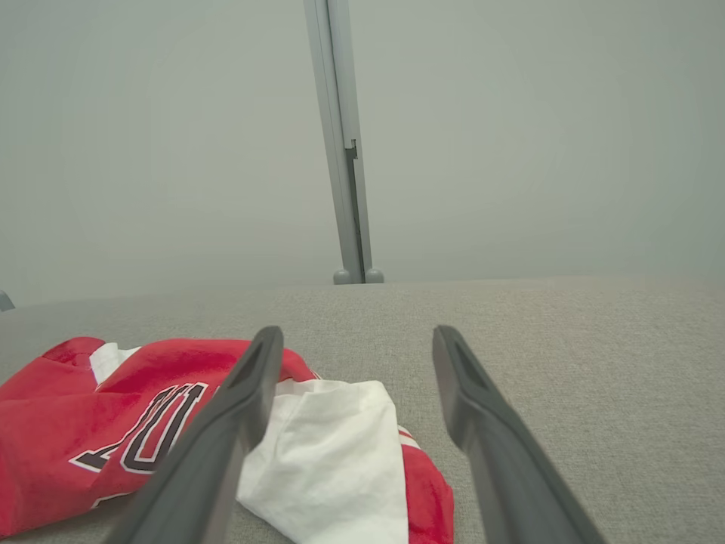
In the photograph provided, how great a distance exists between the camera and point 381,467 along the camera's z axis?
0.636 feet

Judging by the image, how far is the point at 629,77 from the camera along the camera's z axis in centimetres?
61.7

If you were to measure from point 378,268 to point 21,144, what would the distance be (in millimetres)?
821

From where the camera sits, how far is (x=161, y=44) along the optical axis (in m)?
0.679

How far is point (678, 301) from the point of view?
38.8 cm

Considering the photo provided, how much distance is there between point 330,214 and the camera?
30.69 inches

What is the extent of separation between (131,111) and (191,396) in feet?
2.433

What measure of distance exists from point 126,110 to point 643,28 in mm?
905

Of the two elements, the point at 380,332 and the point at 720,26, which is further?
the point at 720,26

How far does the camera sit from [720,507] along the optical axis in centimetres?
19.5

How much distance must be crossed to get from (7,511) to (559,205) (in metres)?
0.826

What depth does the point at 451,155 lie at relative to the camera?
701 mm

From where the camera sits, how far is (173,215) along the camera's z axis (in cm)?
82.0

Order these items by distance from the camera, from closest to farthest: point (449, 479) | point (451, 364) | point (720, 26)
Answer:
point (451, 364) < point (449, 479) < point (720, 26)

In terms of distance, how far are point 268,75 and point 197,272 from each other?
456 mm

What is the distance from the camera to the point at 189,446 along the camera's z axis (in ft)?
0.212

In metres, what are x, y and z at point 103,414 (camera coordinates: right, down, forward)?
(-0.170, 0.093, 0.230)

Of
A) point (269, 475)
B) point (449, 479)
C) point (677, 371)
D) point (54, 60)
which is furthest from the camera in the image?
point (54, 60)

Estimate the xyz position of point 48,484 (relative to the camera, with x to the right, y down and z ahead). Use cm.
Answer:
(-17.6, 11.9, 18.9)

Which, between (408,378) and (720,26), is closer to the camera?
(408,378)

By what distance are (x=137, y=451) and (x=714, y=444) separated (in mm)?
355

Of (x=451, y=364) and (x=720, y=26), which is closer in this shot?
(x=451, y=364)

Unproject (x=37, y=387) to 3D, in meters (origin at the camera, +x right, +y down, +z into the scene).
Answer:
(-0.265, 0.093, 0.283)
